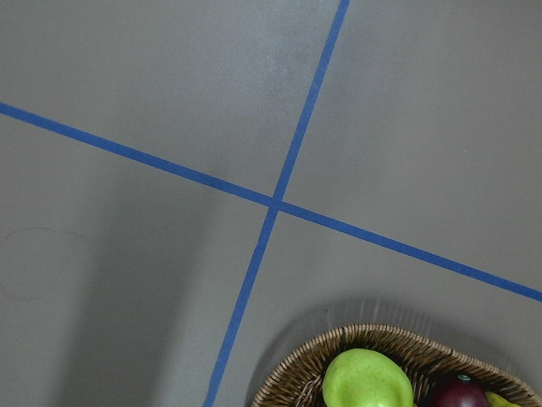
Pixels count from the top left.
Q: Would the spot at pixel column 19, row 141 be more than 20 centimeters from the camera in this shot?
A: Yep
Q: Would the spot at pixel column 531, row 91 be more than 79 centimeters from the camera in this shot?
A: Nope
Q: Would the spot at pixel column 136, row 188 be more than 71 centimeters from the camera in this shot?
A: Nope
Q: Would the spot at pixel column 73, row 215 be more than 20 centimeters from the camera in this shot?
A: Yep
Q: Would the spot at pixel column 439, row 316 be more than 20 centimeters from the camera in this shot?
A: Yep
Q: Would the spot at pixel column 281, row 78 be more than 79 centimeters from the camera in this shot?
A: Nope
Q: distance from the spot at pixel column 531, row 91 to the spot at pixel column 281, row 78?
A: 28.3 centimeters
